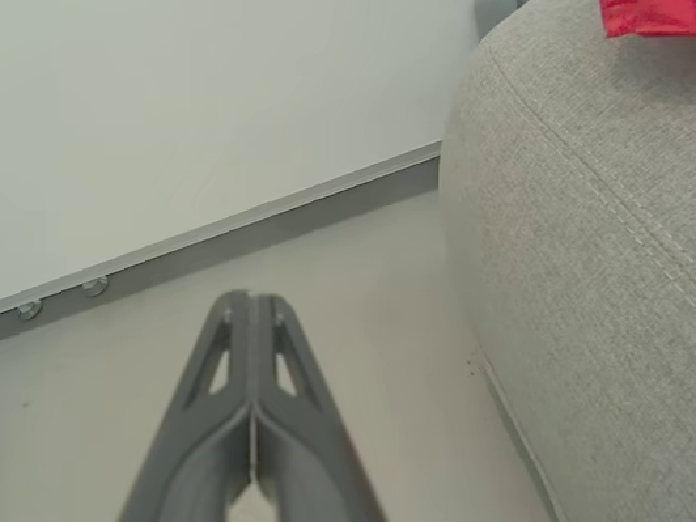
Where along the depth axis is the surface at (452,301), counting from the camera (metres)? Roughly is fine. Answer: 0.71 m
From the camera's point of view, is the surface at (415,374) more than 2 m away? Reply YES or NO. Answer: NO
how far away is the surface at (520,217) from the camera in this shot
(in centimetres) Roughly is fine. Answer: 34 cm
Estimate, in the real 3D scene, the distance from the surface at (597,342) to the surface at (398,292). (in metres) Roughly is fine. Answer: 0.47 m
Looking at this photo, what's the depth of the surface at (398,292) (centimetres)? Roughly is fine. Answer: 74 cm
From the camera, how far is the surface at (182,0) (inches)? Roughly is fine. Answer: 24 in
